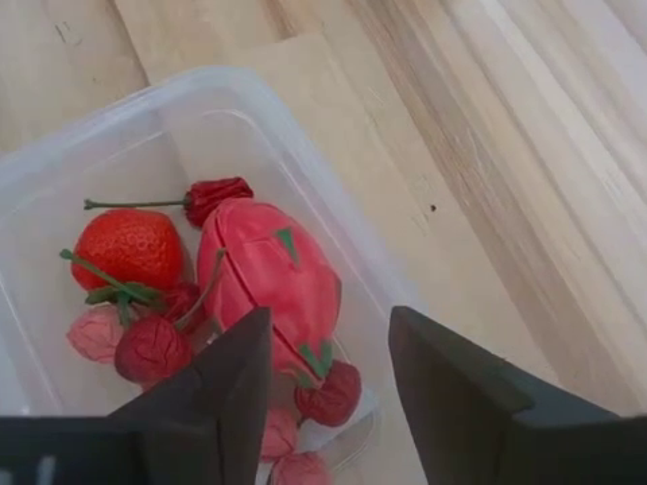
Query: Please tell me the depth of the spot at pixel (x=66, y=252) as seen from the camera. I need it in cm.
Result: About 15.1 centimetres.
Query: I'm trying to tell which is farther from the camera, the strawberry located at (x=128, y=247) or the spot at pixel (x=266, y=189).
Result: The spot at pixel (x=266, y=189).
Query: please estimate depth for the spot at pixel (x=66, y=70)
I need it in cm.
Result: About 20.7 centimetres.
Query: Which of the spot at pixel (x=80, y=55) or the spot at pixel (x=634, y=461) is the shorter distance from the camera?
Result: The spot at pixel (x=634, y=461).
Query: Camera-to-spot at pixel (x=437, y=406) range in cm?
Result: About 8.0 centimetres.
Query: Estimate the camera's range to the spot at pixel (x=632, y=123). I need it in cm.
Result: About 23.8 centimetres.
